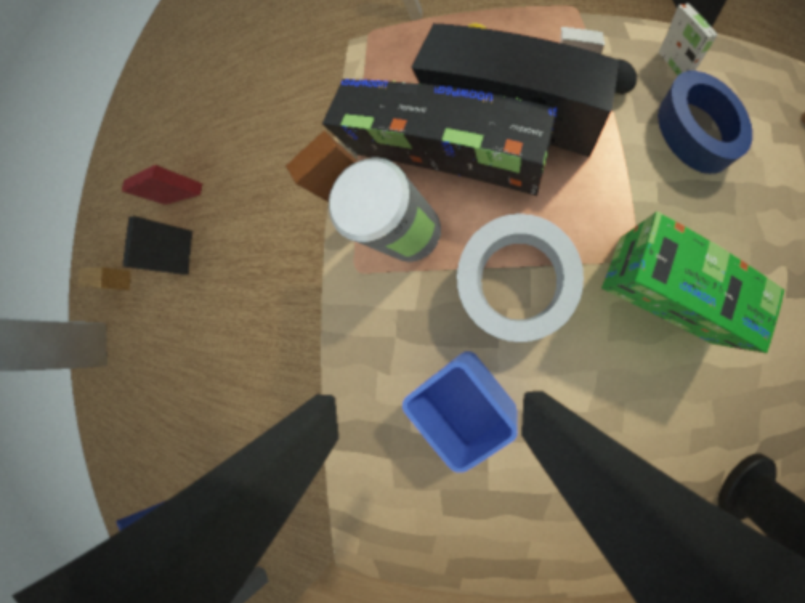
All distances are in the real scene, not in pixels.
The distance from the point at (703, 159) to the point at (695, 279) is 17 centimeters.
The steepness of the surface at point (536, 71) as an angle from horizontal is 0 degrees.
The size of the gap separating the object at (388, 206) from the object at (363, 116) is 4 centimeters.
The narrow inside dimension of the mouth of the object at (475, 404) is 6 centimeters.
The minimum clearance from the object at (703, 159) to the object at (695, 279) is 12 centimeters.
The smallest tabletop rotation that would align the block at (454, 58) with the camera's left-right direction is 21 degrees.
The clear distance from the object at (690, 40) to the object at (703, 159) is 2 centimeters.
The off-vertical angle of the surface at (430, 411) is 1 degree.
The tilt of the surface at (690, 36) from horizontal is 90 degrees.
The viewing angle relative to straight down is 18 degrees.
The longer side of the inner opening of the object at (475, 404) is 8 centimeters.
